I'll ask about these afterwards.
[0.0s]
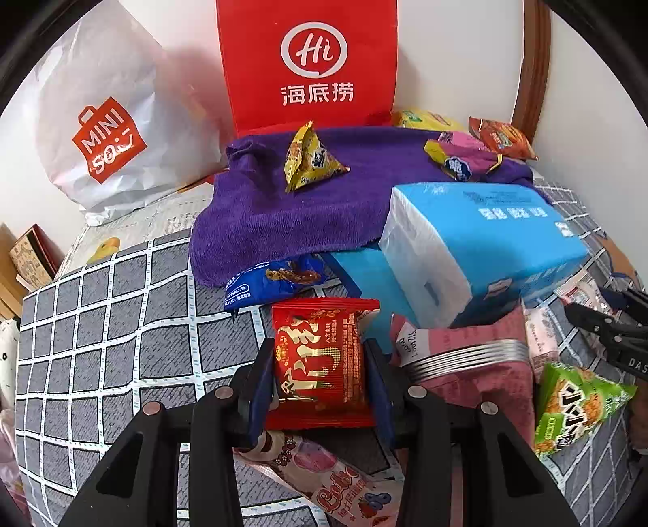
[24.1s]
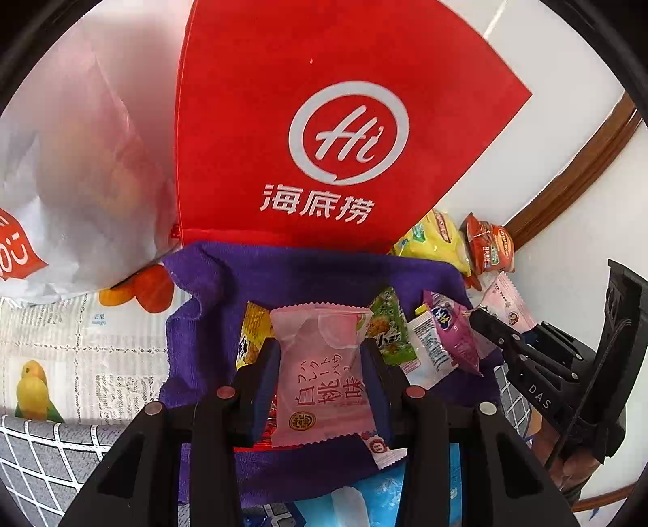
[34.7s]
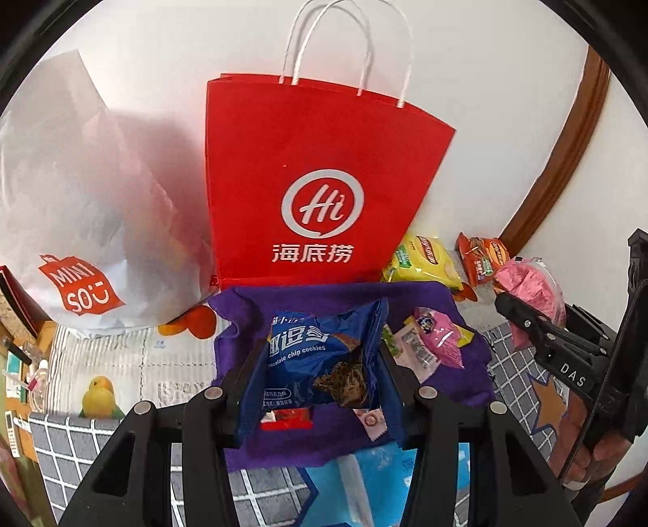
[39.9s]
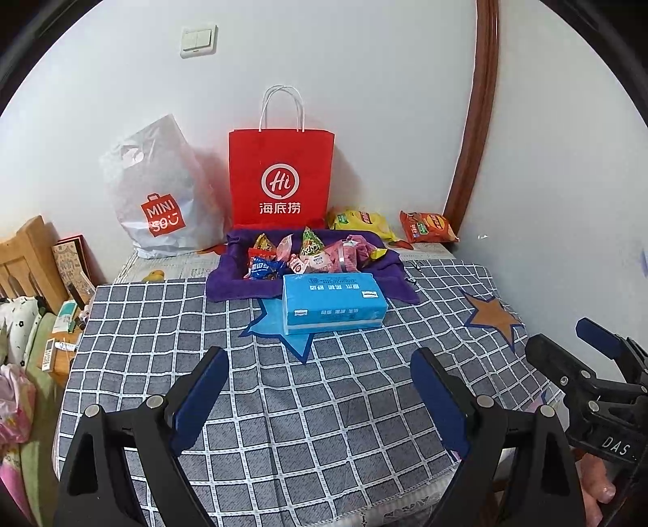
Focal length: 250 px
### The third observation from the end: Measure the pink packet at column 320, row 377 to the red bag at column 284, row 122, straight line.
~141 millimeters

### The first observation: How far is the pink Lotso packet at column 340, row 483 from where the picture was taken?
~77 millimeters

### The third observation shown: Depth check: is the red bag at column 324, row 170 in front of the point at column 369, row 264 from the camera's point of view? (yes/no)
yes

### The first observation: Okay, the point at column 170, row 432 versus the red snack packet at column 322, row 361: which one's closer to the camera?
the point at column 170, row 432

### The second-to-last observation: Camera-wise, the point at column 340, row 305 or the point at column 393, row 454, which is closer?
the point at column 393, row 454

